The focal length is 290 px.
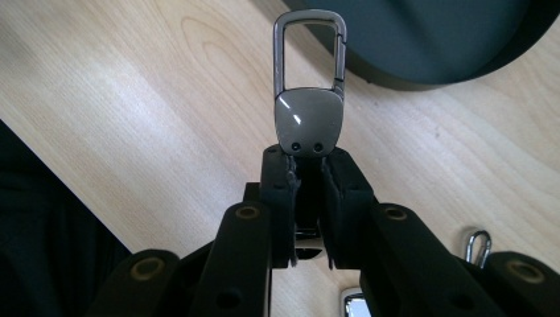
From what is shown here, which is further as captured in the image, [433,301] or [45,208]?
[45,208]

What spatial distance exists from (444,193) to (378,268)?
0.527ft

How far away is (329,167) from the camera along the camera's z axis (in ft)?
0.301

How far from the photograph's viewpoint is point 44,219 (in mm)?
244

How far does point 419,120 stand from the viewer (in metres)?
0.194

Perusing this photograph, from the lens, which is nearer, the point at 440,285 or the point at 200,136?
the point at 440,285

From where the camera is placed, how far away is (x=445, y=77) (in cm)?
19.0

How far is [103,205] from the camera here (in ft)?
0.657

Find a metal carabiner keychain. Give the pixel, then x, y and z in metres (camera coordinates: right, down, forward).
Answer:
(308,99), at (0.008, -0.017, 0.084)

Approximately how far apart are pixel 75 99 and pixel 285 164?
0.590 ft

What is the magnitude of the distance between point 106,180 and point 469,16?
26.8 cm

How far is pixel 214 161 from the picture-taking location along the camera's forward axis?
197 mm

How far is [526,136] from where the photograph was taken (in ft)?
0.640

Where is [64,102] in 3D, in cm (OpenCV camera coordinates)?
(-14.7, -3.8, 19.5)

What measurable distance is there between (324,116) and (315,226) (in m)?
0.036

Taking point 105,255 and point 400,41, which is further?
point 105,255

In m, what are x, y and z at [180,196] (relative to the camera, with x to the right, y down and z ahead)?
(-0.069, 0.026, 0.200)

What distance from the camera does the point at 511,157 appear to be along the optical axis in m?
0.196
